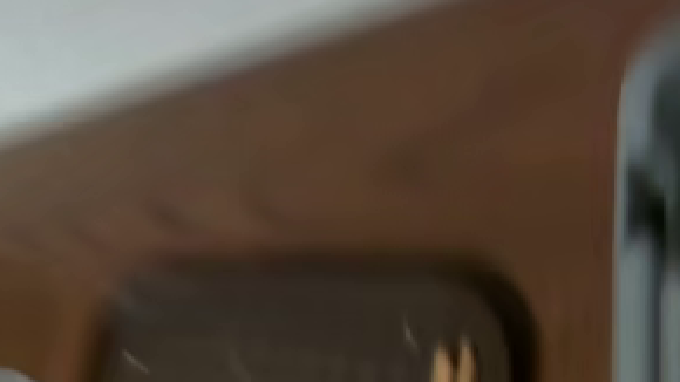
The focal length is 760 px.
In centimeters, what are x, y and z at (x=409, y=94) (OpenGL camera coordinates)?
(3.6, 5.2, -43.7)

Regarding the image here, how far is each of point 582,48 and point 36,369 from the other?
447mm

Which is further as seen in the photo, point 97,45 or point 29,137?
point 29,137

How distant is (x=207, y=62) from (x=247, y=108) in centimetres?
5.7

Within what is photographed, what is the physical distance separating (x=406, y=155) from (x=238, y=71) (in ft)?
0.564

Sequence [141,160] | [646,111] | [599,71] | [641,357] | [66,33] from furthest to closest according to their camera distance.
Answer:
[141,160] > [66,33] > [599,71] > [646,111] > [641,357]

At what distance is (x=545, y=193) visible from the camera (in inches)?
14.47

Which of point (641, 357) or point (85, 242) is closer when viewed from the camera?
point (641, 357)

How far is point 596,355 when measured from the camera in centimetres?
32.6

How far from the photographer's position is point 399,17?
1.517 ft

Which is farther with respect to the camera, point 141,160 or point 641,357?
point 141,160

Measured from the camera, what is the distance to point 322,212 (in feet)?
1.460

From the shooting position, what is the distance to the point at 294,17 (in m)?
0.486

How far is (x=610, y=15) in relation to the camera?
38.1cm

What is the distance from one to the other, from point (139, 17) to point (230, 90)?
81 millimetres

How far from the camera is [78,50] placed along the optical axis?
1.809 ft

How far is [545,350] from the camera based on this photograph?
0.340 m

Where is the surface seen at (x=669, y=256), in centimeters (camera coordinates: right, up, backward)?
(9.9, -2.1, -25.3)

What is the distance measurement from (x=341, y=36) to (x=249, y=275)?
0.160 m

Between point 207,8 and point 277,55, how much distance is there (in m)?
0.060

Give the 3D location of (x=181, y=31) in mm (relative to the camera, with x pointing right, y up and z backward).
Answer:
(-108, 108, -514)

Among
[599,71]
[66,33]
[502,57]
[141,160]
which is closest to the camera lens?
[599,71]

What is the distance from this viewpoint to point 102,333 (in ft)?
1.693
